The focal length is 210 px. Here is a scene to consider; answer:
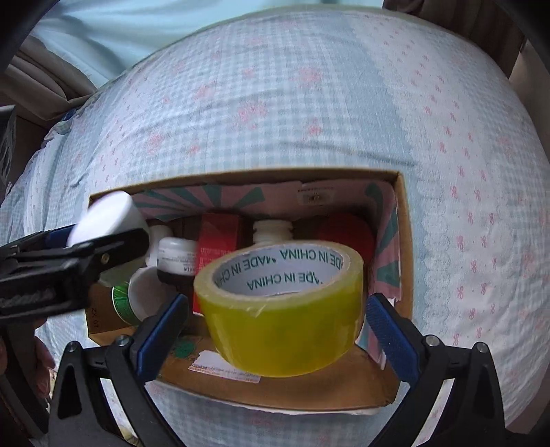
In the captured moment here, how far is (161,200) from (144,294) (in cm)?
9.9

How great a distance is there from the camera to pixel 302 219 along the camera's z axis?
0.679ft

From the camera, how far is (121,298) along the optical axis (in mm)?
177

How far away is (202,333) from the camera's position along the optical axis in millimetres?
215

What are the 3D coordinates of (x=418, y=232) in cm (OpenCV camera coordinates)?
(15.6, -0.2, 19.2)

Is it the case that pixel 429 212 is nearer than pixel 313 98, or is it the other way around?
pixel 429 212

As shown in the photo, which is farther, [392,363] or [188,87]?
[188,87]

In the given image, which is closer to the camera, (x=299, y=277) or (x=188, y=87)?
(x=299, y=277)

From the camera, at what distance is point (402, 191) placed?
0.113 meters

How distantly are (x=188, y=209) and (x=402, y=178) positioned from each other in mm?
197

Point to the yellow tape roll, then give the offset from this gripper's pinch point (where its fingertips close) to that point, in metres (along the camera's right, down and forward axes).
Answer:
(282, 330), offset (0.002, 0.002, -0.051)

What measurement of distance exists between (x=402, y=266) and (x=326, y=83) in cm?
26.0

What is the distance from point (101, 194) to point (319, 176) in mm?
222

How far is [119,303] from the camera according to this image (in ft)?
0.584

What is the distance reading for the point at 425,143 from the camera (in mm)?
195

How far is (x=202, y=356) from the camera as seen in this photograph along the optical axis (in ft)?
0.554

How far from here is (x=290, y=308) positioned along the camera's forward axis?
0.077 m

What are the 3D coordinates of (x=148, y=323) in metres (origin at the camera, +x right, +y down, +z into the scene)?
(-0.057, 0.039, 0.076)
